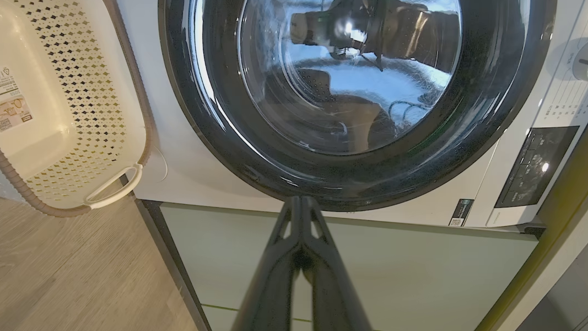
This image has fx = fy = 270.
* **the surface at (139, 260) distance from viewpoint:** 67.9 cm
* **closer: the surface at (426, 17) or the surface at (402, 155):** the surface at (426, 17)
* **estimated depth of the surface at (540, 256):** 46.3 cm
* **the surface at (266, 170) vs the surface at (545, 44) closest:** the surface at (545, 44)
* **the surface at (266, 170) → the surface at (139, 260) length:** 47.3 cm
* **real distance the surface at (402, 155) to the surface at (540, 256):** 33.9 cm
* **depth to the surface at (436, 5):** 32.7 cm
